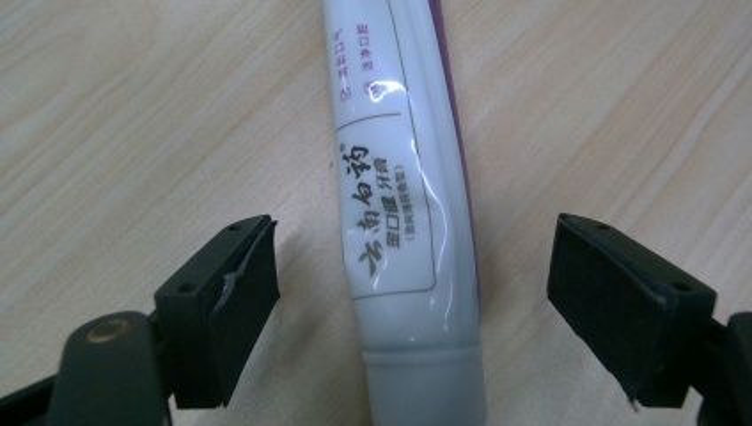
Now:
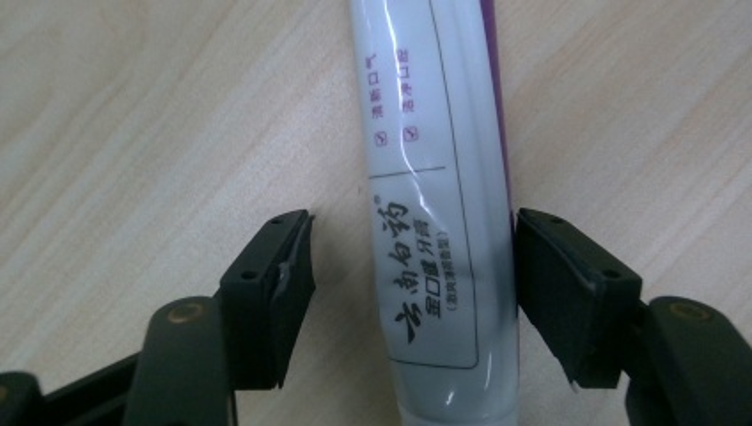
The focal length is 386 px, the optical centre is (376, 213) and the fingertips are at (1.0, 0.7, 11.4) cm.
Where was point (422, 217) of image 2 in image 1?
[380, 155]
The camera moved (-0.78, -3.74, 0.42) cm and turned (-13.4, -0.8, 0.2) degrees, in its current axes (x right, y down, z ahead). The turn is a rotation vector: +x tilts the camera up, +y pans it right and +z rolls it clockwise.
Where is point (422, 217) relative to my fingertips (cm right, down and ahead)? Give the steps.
In image 1: (380, 155)
Lens distortion: small
With the camera's turn undone = (380, 155) rotated by (13.4, 0.8, -0.2) degrees = (385, 57)
Disparity in y = 57 - 217 = -160 px
Pixels from centre = 57 - 213 = -156 px
Depth = (focal length * move down - pixels from centre * move ahead) / disparity = (386 * (-3.74) - (-156) * 0.42) / (-160) = (-1443.64 - (-65.52)) / (-160) = -1378.12 / (-160) = 8.6 cm
Right of the camera = (x - centre x) * depth / focal length = (422 - 376) * 8.6 / 386 = 1.0 cm
Down from the camera = (y - centre y) * depth / focal length = (217 - 213) * 8.6 / 386 = 0.1 cm
From the fingertips = (right, down, depth) - fingertips = (1.0, 0.1, 8.6) - (1.0, 0.7, 11.4) = (0.0, -0.6, -2.8) cm
Between the fingers? maybe
